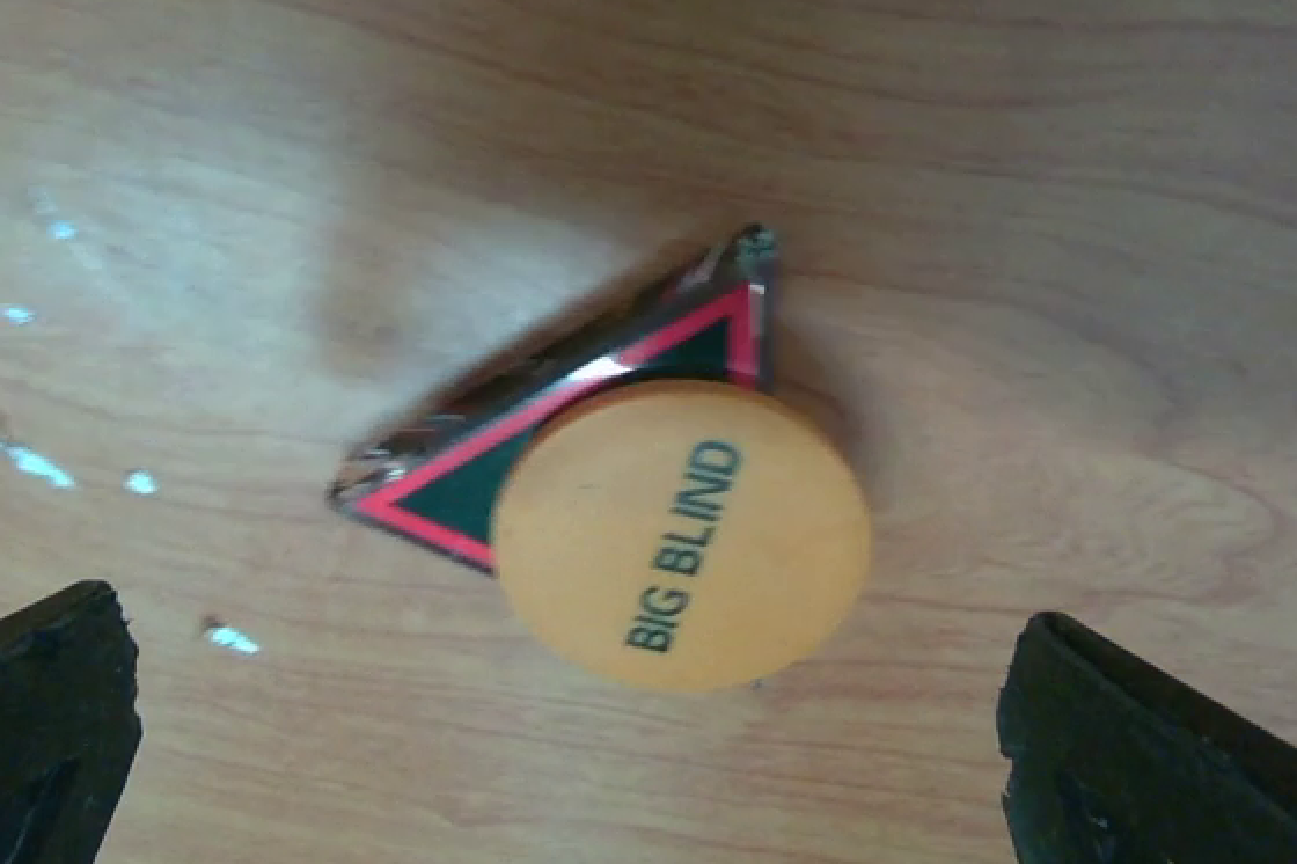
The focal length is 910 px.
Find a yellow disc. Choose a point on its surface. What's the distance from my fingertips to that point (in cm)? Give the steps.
Where the fingertips would meet: pixel (578, 635), depth ≈ 9.6 cm
Yellow disc: pixel (682, 526), depth ≈ 11.4 cm
Forward = object depth − fingertip depth = 11.4 − 9.6 = 1.8 cm
Right of the fingertips ≈ 1.3 cm
Down from the fingertips ≈ -0.7 cm
Straight-line distance = √(forward² + right² + down²) = √(1.8² + 1.3² + (-0.7)²) = 2.3 cm
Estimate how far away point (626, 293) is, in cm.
11.7
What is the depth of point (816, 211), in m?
0.11
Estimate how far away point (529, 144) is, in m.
0.11
